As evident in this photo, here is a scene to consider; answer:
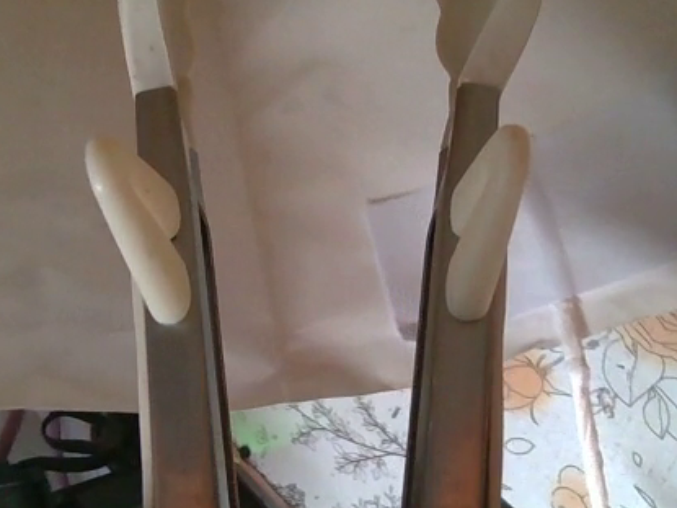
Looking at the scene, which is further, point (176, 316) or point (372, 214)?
point (372, 214)

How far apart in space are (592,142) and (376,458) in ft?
0.428

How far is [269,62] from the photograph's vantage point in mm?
244

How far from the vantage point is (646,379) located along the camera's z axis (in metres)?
0.165

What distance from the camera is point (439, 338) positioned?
0.264 ft

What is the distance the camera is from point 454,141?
0.090 metres

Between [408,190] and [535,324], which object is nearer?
[535,324]

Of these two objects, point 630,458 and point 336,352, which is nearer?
point 630,458

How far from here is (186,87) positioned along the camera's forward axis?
0.322ft

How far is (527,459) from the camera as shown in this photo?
0.189 meters

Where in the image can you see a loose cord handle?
(599,454)

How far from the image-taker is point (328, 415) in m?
0.246

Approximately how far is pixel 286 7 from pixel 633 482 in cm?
19.1

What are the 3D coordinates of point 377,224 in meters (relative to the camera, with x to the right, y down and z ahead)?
(0.013, -0.010, 0.223)

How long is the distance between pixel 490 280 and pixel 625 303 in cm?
10.4

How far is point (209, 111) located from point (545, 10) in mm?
126

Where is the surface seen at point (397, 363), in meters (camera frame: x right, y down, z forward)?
(0.020, 0.038, 0.219)

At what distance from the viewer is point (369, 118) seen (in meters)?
0.223
